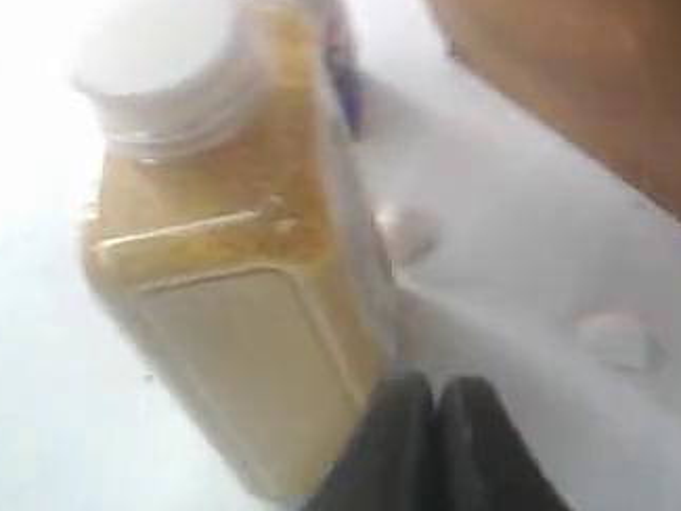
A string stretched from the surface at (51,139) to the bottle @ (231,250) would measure 25.4 centimeters.
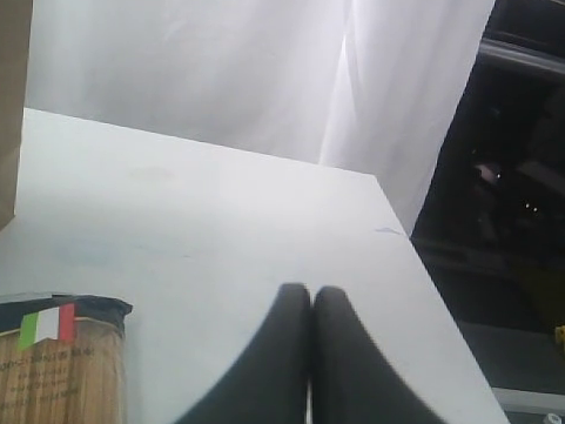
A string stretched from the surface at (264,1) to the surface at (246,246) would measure 35.8 centimeters.
